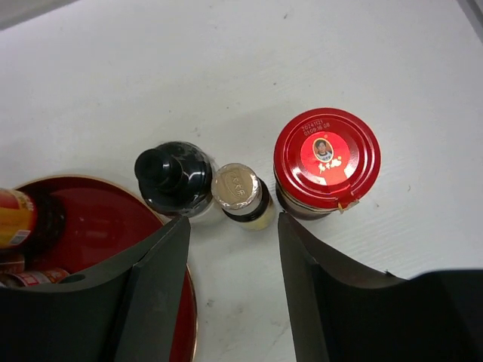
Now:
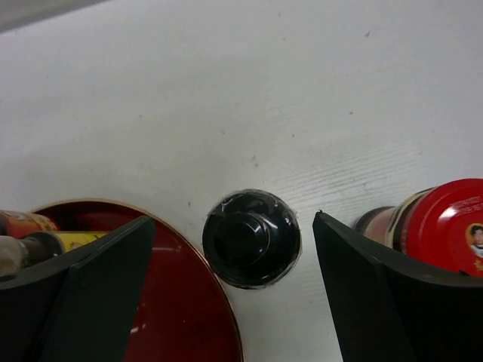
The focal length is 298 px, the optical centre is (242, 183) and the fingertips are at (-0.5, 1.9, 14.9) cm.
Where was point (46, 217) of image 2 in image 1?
[25, 194]
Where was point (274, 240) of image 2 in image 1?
[188, 175]
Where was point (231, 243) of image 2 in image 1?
[147, 170]
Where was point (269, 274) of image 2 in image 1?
[187, 201]
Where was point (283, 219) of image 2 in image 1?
[196, 159]
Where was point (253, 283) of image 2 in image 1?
[178, 209]
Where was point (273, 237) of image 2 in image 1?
[186, 173]
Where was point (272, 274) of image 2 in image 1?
[189, 201]
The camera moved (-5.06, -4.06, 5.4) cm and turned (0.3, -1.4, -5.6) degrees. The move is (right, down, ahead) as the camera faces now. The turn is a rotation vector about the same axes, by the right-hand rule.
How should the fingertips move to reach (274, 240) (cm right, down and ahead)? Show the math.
In image 1: (188, 175)
Lens distortion: small
Without the rotation = (188, 175) rotated by (-0.3, 1.4, 5.6) degrees = (196, 172)
Parallax in x = 196 - 274 = -78 px
Pixels from centre = 196 - 242 = -46 px
Depth = (focal length · move right - pixels from centre · move ahead) / parallax = (298 · (-5.06) - (-46) · 5.4) / (-78) = (-1507.88 - (-248.4)) / (-78) = -1259.48 / (-78) = 16.1 cm
Right of the camera = (x - centre x) · depth / focal length = (274 - 242) · 16.1 / 298 = 1.7 cm
Down from the camera = (y - centre y) · depth / focal length = (240 - 183) · 16.1 / 298 = 3.1 cm
Offset = (right, down, depth) - fingertips = (1.7, 3.1, 16.1) - (-0.5, 1.9, 14.9) = (2.2, 1.2, 1.2) cm
Between the fingers? maybe
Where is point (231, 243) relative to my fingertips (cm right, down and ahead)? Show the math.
In image 1: (147, 170)
Lens distortion: small
Without the rotation = (147, 170) rotated by (-0.3, 1.4, 5.6) degrees = (157, 163)
Parallax in y = 163 - 243 = -80 px
Pixels from centre = 163 - 183 = -20 px
Depth = (focal length · move down - pixels from centre · move ahead) / parallax = (298 · (-4.06) - (-20) · 5.4) / (-80) = (-1209.88 - (-108)) / (-80) = -1101.88 / (-80) = 13.8 cm
Right of the camera = (x - centre x) · depth / focal length = (231 - 242) · 13.8 / 298 = -0.5 cm
Down from the camera = (y - centre y) · depth / focal length = (243 - 183) · 13.8 / 298 = 2.8 cm
Offset = (right, down, depth) - fingertips = (-0.5, 2.8, 13.8) - (-0.5, 1.9, 14.9) = (0.0, 0.9, -1.1) cm
Between the fingers? yes
